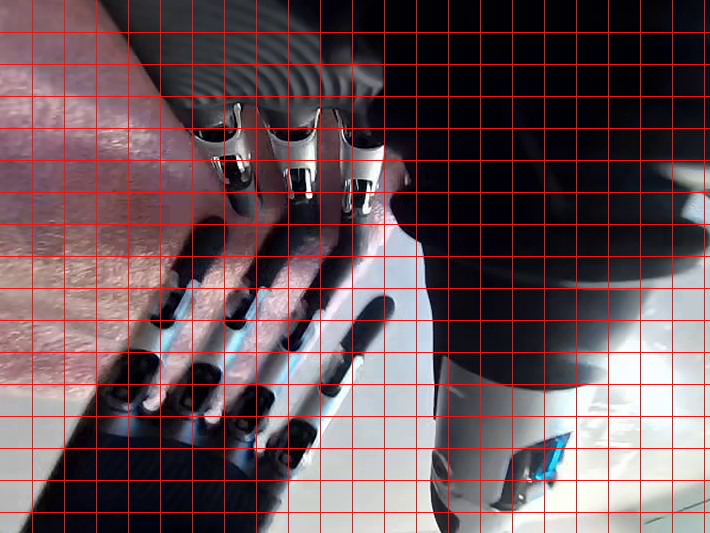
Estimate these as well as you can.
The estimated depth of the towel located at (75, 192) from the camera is 15.9 centimeters.
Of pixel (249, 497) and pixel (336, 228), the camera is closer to pixel (249, 497).
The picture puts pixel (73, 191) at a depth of 15.9 centimeters.
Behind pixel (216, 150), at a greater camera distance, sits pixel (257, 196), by 3.1 centimeters.
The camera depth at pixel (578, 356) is 6.0 centimeters.
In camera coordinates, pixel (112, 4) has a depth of 7.2 centimeters.
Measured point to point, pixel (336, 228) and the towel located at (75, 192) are 11.6 centimeters apart.
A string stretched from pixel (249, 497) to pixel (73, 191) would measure 14.8 centimeters.
